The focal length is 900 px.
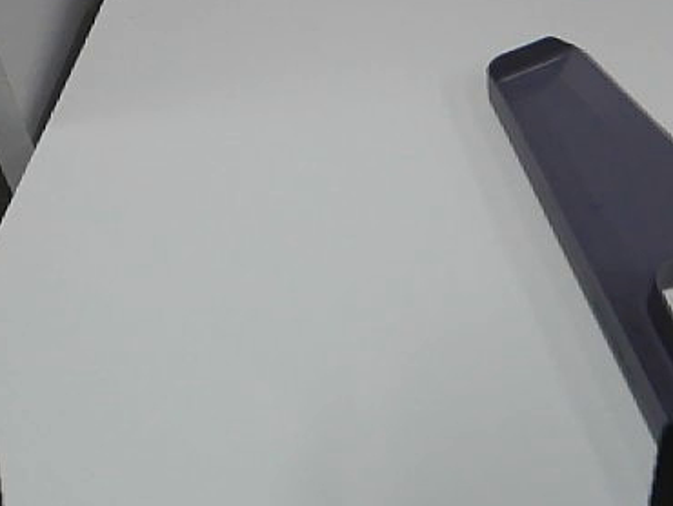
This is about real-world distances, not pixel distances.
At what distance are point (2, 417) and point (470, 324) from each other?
230mm

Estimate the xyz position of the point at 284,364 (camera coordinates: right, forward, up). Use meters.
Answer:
(-0.025, 0.437, -0.055)

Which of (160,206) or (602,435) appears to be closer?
(602,435)

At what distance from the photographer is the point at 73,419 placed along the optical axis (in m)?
0.422

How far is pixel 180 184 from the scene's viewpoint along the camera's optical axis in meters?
0.524

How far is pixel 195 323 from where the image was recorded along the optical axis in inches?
17.97

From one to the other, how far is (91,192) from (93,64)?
12.4 cm

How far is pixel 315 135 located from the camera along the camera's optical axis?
0.546m

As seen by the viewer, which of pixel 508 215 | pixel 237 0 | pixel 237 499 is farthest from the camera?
pixel 237 0

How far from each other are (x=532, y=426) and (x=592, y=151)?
188 millimetres

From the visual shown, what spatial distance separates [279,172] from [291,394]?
0.504 feet

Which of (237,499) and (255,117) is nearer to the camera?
(237,499)

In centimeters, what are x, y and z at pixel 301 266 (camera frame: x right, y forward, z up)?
(-1.9, 47.7, -0.7)

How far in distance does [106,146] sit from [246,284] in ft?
0.482

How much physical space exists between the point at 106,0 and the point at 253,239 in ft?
0.881

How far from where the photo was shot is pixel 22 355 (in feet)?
1.470

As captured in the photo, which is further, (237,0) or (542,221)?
(237,0)

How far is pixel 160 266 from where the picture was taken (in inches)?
19.00

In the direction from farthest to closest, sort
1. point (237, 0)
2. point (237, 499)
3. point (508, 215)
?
point (237, 0)
point (508, 215)
point (237, 499)

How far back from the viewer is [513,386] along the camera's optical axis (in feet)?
1.385

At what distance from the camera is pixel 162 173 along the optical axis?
0.531 metres

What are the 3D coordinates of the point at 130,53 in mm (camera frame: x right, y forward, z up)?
(-141, 610, 136)

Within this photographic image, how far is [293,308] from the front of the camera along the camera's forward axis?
0.459 metres
